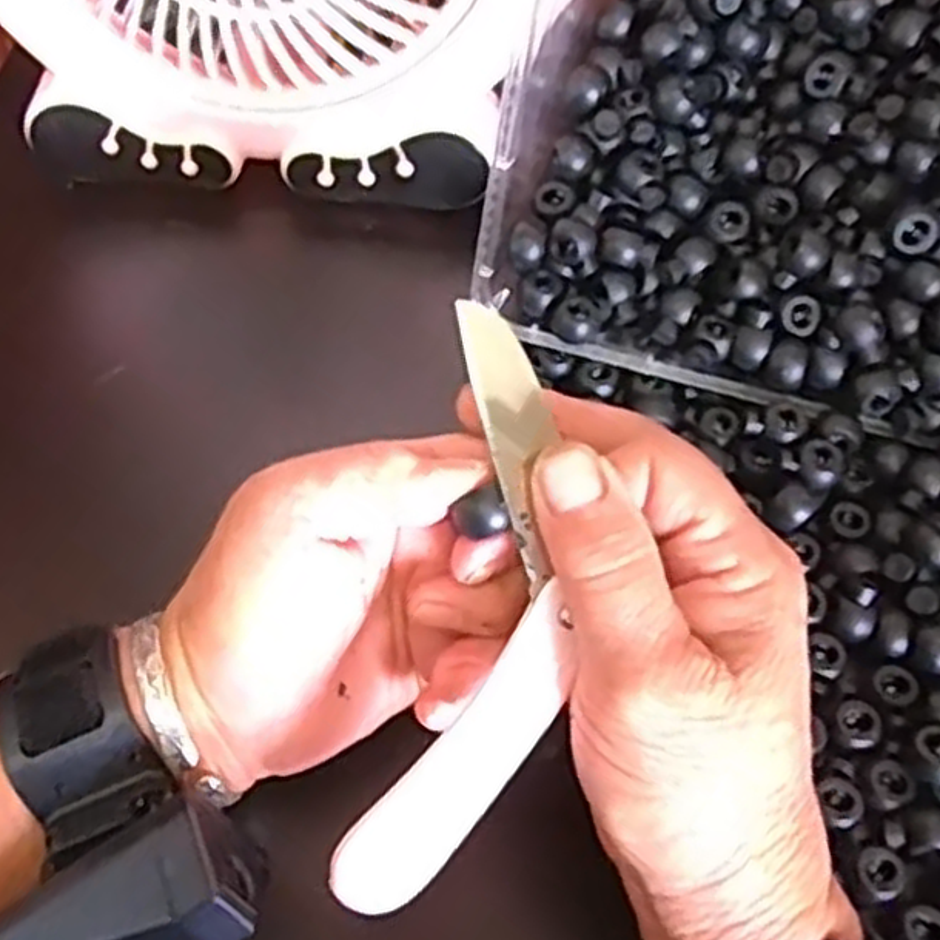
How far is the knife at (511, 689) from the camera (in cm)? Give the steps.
Edge pixels: (508, 321), (376, 918)
Physical span across the line of sight ≈ 15.1 cm
Span in pixels = √((508 − 376)² + (918 − 321)²) = 611 px
Focal length ≈ 1030 px
Distance from the camera = focal length × physical span ÷ span in pixels = 1030 × 15.1 ÷ 611 = 25.5 cm
